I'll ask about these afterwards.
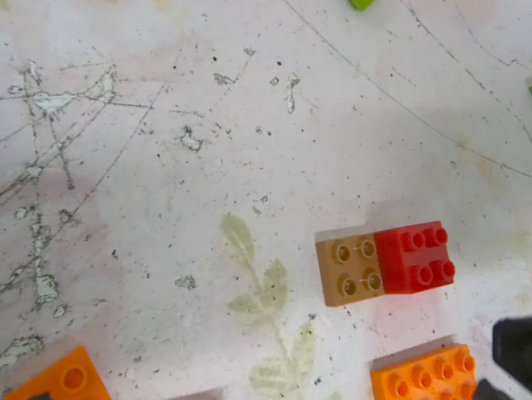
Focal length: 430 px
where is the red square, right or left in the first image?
Right.

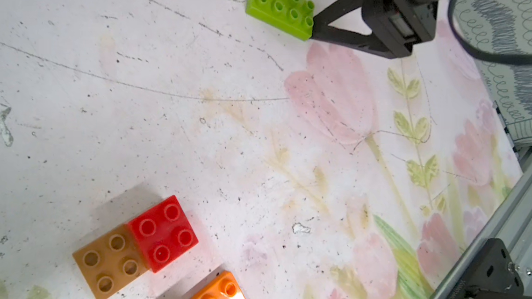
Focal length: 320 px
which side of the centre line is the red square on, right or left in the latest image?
Left.

